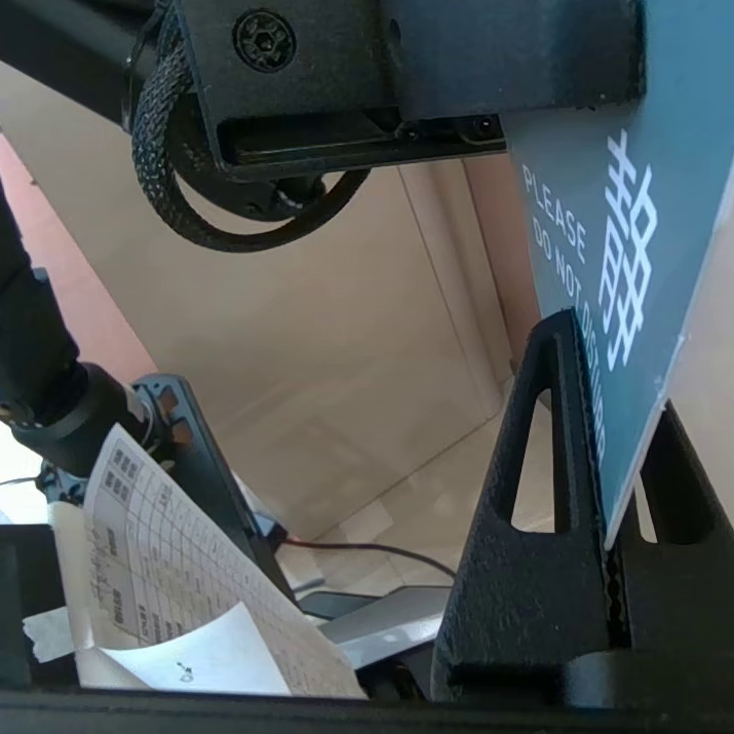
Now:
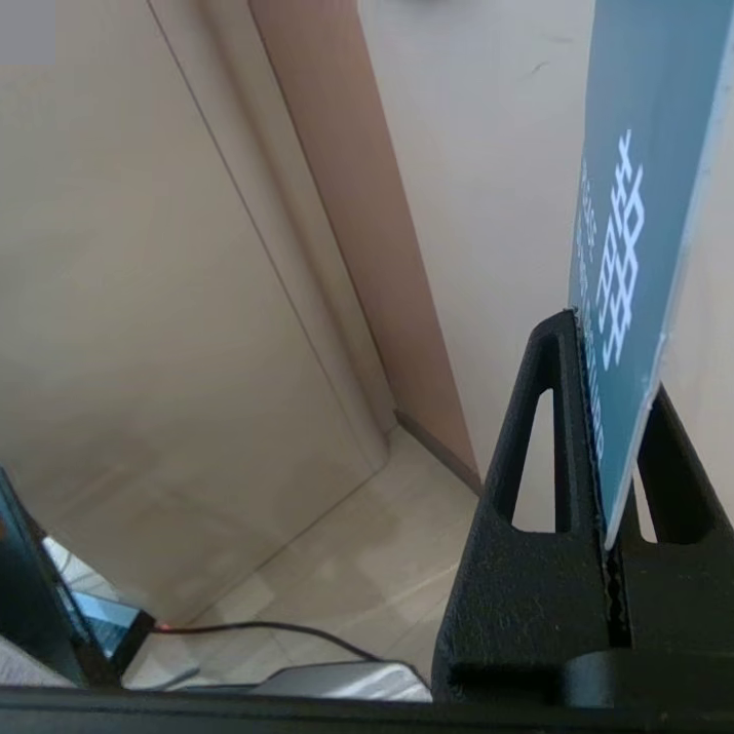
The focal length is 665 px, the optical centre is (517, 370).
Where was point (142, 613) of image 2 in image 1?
[277, 525]
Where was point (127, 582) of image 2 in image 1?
[269, 495]
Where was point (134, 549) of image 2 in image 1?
[277, 467]
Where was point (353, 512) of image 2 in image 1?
[468, 455]
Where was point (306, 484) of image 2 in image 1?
[427, 423]
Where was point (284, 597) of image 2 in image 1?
[401, 526]
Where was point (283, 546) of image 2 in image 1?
[403, 479]
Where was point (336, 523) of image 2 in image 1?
[451, 463]
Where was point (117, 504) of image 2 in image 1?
[266, 425]
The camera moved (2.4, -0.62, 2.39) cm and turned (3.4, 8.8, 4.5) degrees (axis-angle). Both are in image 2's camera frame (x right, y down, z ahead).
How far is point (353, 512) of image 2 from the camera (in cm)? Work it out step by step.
Same point in image 1: (468, 455)
Lens distortion: small
With the camera's turn undone = (468, 455) rotated by (-3.4, -8.8, -4.5) degrees = (371, 506)
Shift in x = 371 - 353 = 18 px
Pixels from centre = 371 - 517 = -146 px
Depth = (focal length × move right - pixels from centre × move ahead) / shift = (665 × 2.4 - (-146) × 2.39) / 18 = (1596 - (-348.94)) / 18 = 1944.94 / 18 = 108.1 cm
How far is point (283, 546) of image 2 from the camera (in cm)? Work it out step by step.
Same point in image 1: (403, 479)
Lens distortion: small
With the camera's turn undone = (403, 479) rotated by (-3.4, -8.8, -4.5) degrees = (303, 538)
Shift in x = 303 - 283 = 20 px
Pixels from centre = 303 - 517 = -214 px
Depth = (focal length × move right - pixels from centre × move ahead) / shift = (665 × 2.4 - (-214) × 2.39) / 20 = (1596 - (-511.46)) / 20 = 2107.46 / 20 = 105.4 cm
